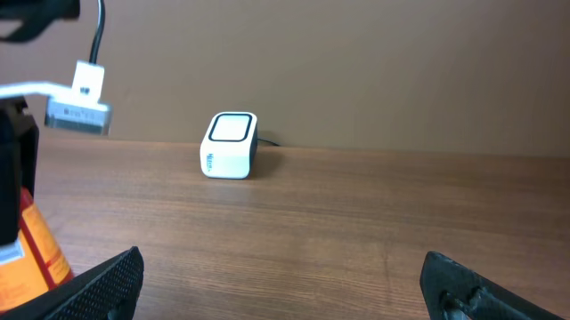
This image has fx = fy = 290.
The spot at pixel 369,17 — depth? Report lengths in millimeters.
The depth is 507 mm.
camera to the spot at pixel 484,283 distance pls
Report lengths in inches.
I'd estimate 2.8 in.
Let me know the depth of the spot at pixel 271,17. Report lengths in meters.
Close to 0.531 m.
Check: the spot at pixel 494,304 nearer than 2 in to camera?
No
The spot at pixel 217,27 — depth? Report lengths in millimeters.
Maybe 554 mm.
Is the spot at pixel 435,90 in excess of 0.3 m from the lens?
Yes
